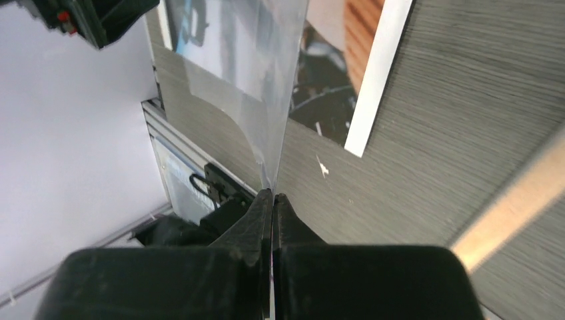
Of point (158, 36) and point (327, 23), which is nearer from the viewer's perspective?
point (327, 23)

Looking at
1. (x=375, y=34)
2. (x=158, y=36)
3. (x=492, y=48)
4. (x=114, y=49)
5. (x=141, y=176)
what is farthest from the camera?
(x=141, y=176)

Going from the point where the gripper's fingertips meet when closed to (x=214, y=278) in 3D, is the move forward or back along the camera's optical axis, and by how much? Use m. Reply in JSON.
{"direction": "back", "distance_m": 0.117}

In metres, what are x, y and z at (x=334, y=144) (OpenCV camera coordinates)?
(0.048, -0.017, 0.248)

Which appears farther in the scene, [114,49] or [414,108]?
[114,49]

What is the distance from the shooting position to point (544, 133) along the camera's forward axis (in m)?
0.14

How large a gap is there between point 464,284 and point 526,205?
18.0 cm

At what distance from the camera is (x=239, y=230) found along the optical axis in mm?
93

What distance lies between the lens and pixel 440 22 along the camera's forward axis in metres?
0.15

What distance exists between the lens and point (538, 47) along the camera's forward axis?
13.2 centimetres

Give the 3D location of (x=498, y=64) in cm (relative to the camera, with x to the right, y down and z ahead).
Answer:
(11.2, -5.1, 14.5)

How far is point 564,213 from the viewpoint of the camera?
0.15m

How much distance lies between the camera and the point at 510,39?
13.8 cm

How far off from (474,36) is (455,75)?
0.02 meters

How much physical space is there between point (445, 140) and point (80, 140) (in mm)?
553

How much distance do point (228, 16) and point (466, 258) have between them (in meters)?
0.28

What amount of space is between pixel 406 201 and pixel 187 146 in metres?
0.36

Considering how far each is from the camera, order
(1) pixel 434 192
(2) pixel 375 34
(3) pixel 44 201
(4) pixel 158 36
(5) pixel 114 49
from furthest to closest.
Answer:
(3) pixel 44 201, (5) pixel 114 49, (4) pixel 158 36, (1) pixel 434 192, (2) pixel 375 34

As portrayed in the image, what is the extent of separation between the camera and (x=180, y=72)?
383mm

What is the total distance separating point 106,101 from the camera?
49.8cm

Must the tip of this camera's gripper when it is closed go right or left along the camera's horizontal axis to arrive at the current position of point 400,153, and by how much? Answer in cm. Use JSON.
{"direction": "right", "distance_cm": 9.0}

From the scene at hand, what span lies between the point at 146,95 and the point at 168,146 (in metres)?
0.11

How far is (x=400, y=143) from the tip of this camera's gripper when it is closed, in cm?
10.9

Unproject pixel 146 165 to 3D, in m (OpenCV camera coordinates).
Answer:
(-0.288, 0.003, 0.624)

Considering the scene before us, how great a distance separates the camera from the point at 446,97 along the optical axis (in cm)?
16.9

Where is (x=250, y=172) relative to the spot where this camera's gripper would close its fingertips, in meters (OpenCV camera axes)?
(-0.033, -0.007, 0.222)
